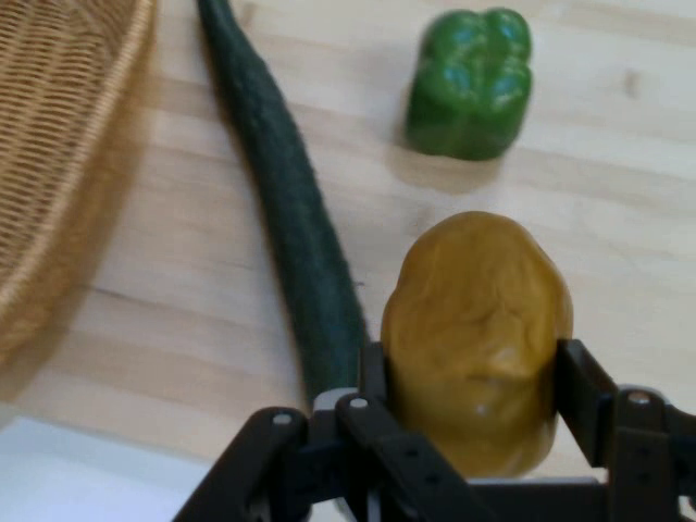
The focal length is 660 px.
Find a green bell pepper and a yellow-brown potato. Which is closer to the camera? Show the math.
Green bell pepper: pixel (471, 82), depth: about 32.2 cm
Yellow-brown potato: pixel (477, 338), depth: about 16.2 cm
Compare the depths: 16.2 < 32.2
Answer: yellow-brown potato
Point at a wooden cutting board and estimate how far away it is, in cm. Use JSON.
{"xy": [609, 230], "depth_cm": 36.9}
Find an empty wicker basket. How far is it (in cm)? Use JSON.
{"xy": [50, 141], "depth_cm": 39.7}
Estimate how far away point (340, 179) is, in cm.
38.7
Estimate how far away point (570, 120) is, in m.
0.396
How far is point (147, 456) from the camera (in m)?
0.333
